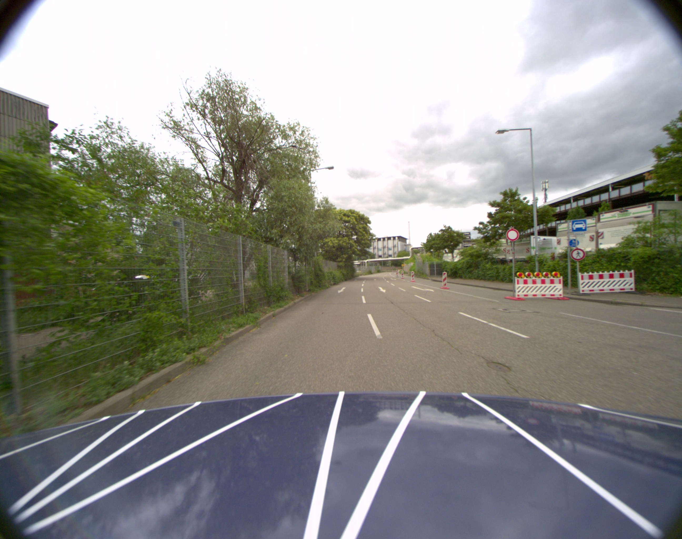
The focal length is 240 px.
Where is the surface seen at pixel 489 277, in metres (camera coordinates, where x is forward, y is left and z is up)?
(23.40, -14.35, -0.47)

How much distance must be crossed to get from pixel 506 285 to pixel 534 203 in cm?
756

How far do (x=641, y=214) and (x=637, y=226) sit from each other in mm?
1795

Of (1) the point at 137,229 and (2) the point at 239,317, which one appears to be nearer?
(1) the point at 137,229

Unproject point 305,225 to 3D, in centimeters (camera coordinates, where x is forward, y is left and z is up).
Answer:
(1291, 197, 250)

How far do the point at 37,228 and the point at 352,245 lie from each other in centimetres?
3812

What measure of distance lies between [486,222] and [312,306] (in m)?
20.9

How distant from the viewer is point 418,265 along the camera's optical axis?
45490mm

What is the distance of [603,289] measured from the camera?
37.2 feet

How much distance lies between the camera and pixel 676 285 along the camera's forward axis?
9.86 meters

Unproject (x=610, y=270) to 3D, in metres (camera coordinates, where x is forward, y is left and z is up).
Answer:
(12.25, -13.70, 0.10)

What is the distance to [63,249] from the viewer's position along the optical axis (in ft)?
9.51

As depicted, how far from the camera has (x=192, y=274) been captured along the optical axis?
16.8 feet

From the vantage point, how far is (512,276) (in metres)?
19.8

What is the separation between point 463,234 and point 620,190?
29.8 m

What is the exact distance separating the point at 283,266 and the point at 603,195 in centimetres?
6183

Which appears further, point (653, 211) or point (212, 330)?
point (653, 211)

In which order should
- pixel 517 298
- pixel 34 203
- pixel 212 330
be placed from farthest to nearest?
pixel 517 298 > pixel 212 330 > pixel 34 203

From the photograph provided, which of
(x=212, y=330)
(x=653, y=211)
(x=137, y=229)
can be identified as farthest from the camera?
(x=653, y=211)

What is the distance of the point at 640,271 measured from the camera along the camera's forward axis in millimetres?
11936

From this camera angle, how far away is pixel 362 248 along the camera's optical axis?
45.1m

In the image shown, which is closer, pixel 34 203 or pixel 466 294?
pixel 34 203

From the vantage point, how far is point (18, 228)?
2.37 meters
